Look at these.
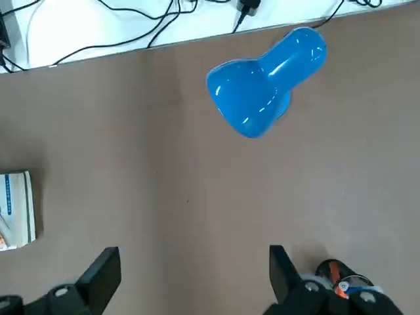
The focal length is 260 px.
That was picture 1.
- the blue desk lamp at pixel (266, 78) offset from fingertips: 0.072m right, then 0.130m up, then 0.153m forward
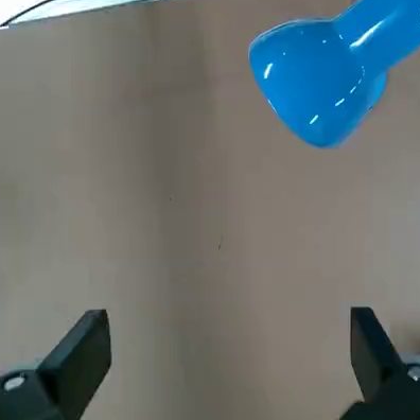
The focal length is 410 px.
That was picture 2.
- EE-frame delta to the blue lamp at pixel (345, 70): 0.071m right, then 0.107m up, then 0.149m forward
